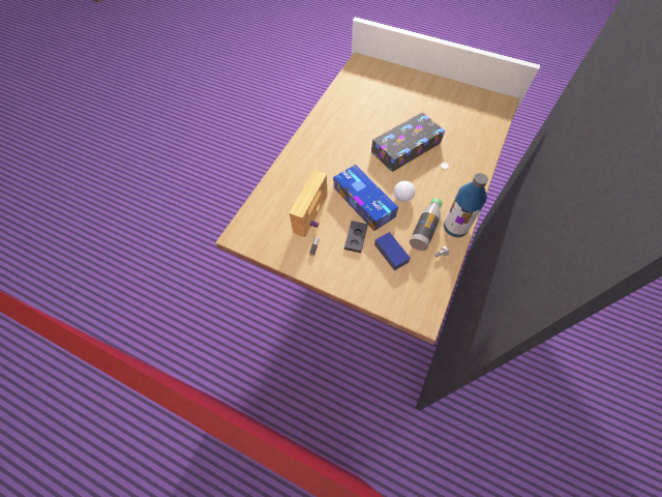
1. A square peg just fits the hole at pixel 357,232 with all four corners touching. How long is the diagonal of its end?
about 2.2 cm
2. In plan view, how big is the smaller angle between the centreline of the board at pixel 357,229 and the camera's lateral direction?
about 75 deg
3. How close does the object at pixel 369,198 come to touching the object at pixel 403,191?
about 2.9 cm
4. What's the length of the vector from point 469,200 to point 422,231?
about 13.3 cm
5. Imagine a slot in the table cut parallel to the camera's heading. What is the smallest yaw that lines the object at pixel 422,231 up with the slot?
about 27 deg
